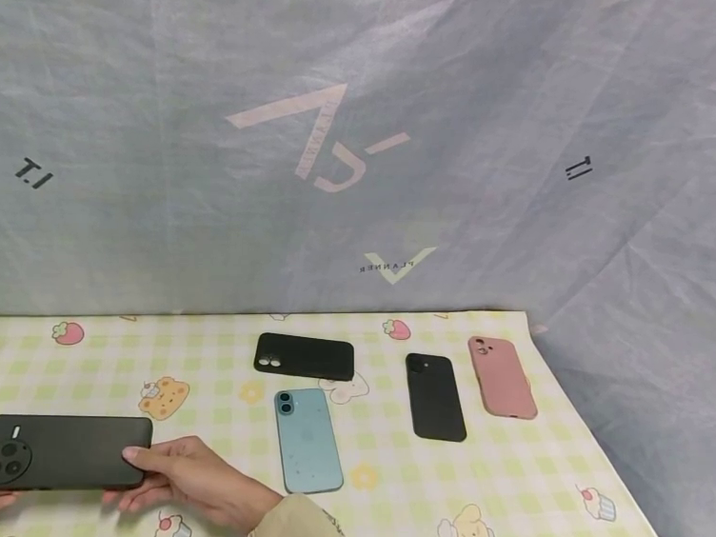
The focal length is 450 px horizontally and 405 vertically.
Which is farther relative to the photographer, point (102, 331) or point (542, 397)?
point (542, 397)

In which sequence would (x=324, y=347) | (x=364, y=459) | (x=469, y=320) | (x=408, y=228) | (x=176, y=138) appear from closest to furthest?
1. (x=176, y=138)
2. (x=364, y=459)
3. (x=408, y=228)
4. (x=324, y=347)
5. (x=469, y=320)

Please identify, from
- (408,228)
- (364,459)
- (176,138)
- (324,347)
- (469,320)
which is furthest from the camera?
(469,320)

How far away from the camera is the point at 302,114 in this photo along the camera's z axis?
421 millimetres

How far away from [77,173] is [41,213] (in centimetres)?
7.8

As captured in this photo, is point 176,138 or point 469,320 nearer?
point 176,138

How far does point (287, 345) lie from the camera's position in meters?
0.688

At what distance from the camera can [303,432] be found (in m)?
0.588

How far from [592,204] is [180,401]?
624 mm

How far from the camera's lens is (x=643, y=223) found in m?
0.619

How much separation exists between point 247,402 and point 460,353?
34.5 centimetres

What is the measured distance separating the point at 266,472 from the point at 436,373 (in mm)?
297

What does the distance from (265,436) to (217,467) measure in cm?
13.5

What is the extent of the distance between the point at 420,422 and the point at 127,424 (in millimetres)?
376

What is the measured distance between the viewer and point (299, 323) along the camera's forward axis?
727 millimetres

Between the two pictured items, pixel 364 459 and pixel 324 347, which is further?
pixel 324 347

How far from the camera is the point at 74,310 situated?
632 mm

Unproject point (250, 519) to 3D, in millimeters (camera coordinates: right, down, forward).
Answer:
(-104, 270, 433)

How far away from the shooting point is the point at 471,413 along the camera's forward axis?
0.667m

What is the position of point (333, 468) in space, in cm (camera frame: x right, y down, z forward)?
(-3.1, 27.2, 56.0)

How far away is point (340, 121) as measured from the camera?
435mm

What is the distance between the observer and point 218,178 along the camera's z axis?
45.6 centimetres

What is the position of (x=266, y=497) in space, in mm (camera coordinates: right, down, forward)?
(-90, 249, 440)
